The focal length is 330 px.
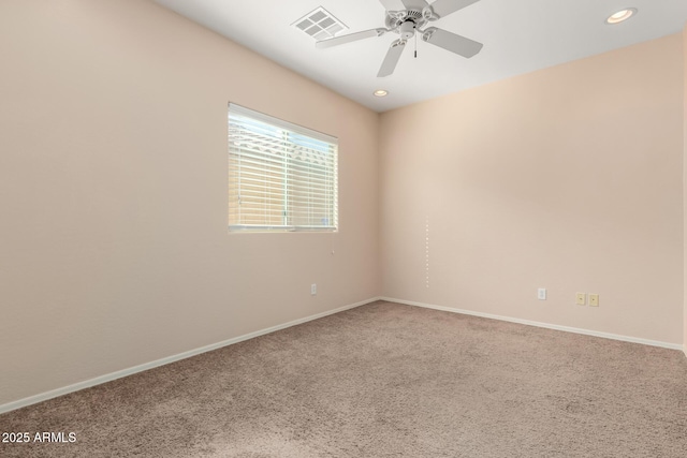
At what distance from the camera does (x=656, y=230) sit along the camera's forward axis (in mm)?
2797

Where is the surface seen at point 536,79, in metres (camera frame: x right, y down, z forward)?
(1.97, -1.53, 3.38)

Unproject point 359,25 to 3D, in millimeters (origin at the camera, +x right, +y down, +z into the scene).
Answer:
(123, -1616, 2609)

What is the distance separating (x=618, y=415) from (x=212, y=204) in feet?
9.78

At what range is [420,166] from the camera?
4242 mm

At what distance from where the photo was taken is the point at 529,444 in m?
1.50

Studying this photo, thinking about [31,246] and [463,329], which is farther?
[463,329]

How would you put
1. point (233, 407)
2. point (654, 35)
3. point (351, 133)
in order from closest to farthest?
point (233, 407) < point (654, 35) < point (351, 133)

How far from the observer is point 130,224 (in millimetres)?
2268

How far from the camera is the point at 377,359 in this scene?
2504mm

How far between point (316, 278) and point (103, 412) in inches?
86.9

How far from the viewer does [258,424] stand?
1.67m

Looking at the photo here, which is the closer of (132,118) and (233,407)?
(233,407)

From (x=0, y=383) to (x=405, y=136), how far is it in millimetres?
4255

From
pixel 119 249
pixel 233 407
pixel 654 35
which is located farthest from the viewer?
pixel 654 35

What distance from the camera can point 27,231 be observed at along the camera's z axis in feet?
6.12

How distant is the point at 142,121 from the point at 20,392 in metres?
1.78

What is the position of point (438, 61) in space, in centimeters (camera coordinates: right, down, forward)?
(92, -161, 317)

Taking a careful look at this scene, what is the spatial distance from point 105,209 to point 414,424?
2.27 m

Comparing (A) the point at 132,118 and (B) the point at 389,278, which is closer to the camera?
(A) the point at 132,118

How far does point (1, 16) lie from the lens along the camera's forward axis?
5.89 ft

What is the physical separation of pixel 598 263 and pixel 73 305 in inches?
163

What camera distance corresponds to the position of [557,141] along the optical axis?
10.7ft
